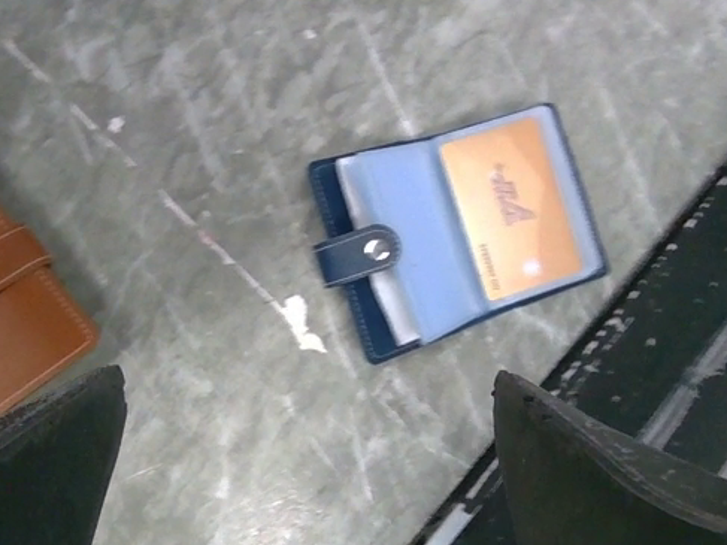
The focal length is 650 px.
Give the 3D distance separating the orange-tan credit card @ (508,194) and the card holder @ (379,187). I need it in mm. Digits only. 74
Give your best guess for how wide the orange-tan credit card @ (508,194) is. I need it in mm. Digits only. 54
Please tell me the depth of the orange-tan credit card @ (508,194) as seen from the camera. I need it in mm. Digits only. 337
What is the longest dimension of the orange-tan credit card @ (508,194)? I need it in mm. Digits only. 86
